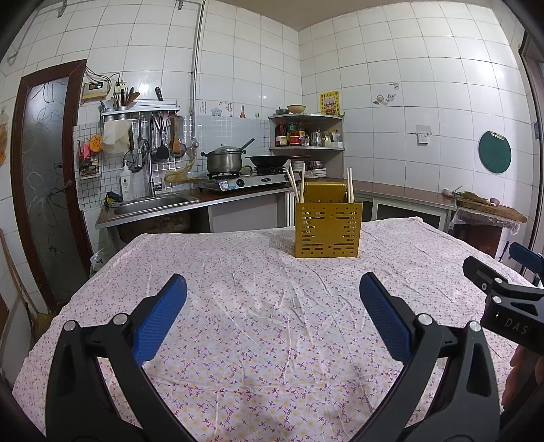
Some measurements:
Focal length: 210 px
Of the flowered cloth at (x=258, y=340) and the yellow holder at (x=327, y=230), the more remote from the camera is the yellow holder.
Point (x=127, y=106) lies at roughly 40.5 inches from the camera.
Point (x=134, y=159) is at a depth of 46.6 inches.
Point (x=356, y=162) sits 75.4 inches from the camera.
